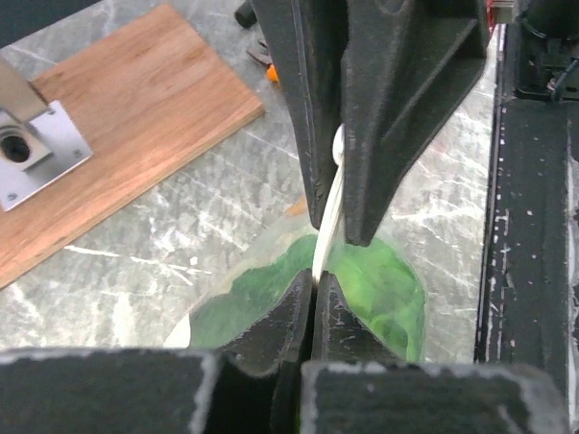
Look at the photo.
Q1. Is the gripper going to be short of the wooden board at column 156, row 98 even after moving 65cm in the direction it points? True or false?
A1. False.

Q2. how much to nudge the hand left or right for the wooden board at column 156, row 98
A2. Left by 19.4cm.

